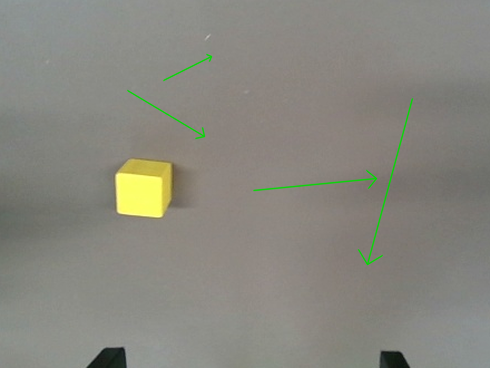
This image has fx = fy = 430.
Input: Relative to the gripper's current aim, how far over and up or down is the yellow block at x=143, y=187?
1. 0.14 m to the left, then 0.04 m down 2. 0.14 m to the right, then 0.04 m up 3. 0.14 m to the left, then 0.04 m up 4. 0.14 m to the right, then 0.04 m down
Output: 3
